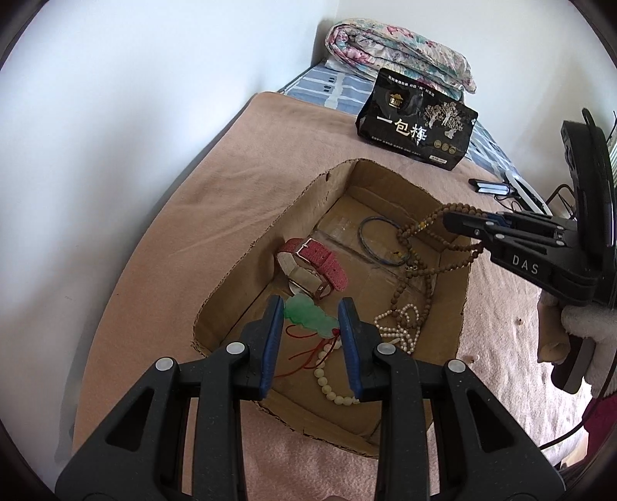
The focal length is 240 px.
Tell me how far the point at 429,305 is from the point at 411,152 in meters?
0.321

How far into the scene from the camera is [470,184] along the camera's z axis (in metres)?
0.433

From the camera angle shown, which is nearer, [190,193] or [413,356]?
[413,356]

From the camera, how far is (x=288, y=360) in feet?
0.582

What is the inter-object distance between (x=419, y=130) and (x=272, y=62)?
0.388 metres

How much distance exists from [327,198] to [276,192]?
68 mm

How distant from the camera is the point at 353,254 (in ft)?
0.822

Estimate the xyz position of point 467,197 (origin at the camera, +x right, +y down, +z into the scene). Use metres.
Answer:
(0.314, -0.092, 0.393)

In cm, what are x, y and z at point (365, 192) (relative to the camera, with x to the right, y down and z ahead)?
(7.1, -6.5, 29.3)

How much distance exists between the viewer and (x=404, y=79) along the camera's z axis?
0.325 m

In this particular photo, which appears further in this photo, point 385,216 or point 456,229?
point 385,216

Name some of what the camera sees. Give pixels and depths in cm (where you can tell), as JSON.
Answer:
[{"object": "white bead string", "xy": [401, 328]}, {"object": "white wall", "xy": [116, 115]}, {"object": "red-strapped watch", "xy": [312, 268], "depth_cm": 18.0}, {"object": "cream bead bracelet", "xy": [336, 385]}, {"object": "dark bangle", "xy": [376, 241]}, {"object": "blue checked sheet", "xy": [328, 88], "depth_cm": 65.8}]

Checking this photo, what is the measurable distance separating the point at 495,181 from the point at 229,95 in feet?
2.203

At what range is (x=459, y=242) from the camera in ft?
0.783

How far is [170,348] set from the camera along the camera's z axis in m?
0.166

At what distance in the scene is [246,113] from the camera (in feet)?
1.299

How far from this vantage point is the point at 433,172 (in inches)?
16.38

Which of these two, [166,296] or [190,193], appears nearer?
[166,296]
